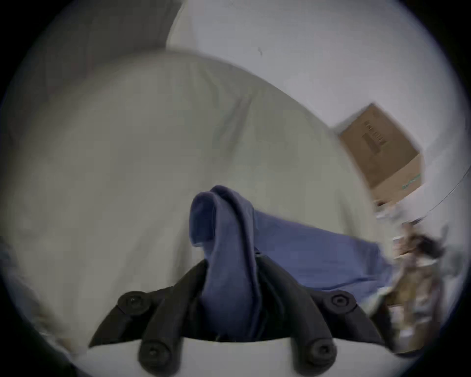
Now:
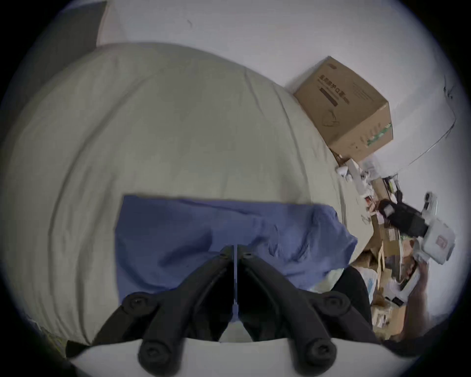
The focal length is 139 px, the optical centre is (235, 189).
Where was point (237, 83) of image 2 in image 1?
[307, 130]
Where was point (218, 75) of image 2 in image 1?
[294, 120]
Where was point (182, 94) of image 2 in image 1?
[282, 139]
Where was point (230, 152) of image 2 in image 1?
[323, 198]
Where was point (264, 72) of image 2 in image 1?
[318, 114]
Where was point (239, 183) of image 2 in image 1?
[330, 223]
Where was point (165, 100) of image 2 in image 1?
[274, 143]
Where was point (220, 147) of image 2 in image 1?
[318, 194]
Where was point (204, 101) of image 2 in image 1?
[297, 149]
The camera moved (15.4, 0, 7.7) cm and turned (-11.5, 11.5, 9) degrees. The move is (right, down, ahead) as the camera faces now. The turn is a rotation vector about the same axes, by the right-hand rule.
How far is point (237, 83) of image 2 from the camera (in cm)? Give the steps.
Match in image 1: (307, 130)
Lens distortion: too large to triangulate
Estimated depth ≈ 43.8 cm
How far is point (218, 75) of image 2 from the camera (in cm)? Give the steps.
Match in image 1: (294, 120)
Lens distortion: too large to triangulate
Estimated depth ≈ 40.4 cm
